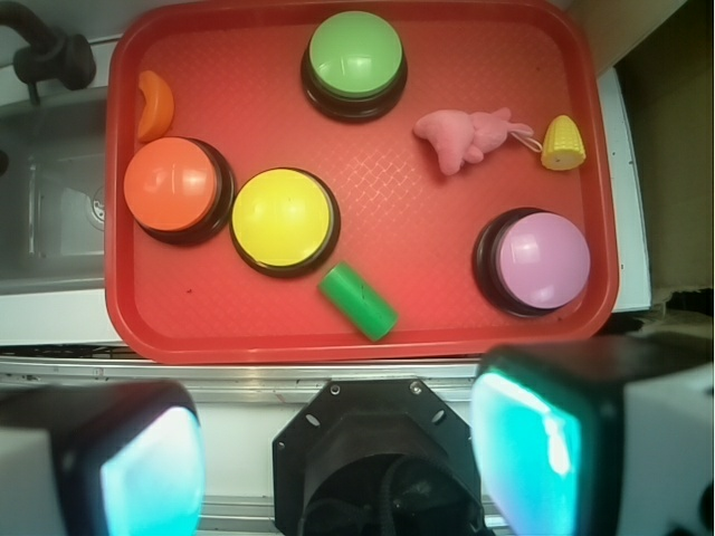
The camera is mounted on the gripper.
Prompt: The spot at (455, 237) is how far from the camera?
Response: It's 297 millimeters away.

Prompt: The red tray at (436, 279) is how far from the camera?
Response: It's 294 millimeters away.

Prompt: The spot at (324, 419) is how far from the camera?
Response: It's 249 millimeters away.

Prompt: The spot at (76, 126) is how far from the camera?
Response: It's 307 millimeters away.

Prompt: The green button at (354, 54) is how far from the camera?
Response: It's 274 millimeters away.

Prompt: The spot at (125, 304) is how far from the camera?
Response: It's 284 millimeters away.

